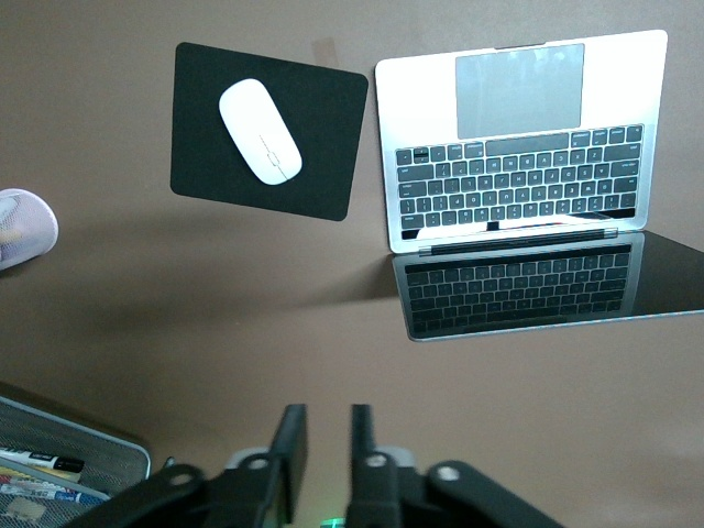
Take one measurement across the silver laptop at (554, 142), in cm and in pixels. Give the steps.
Physical span ≈ 30.2 cm
Edges: (382, 161), (656, 131)
Apparent span = sqrt((656 - 382)^2 + (161 - 131)^2) = 276 px
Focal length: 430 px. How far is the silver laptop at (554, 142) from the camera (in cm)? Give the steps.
Distance from the camera = focal length * physical span / apparent span = 430 * 30.2 / 276 = 47.1 cm
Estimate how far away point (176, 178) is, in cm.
48.6
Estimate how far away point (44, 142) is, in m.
0.47
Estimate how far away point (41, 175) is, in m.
0.48
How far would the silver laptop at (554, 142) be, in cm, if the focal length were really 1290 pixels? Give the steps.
Distance from the camera = focal length * physical span / apparent span = 1290 * 30.2 / 276 = 141.2 cm
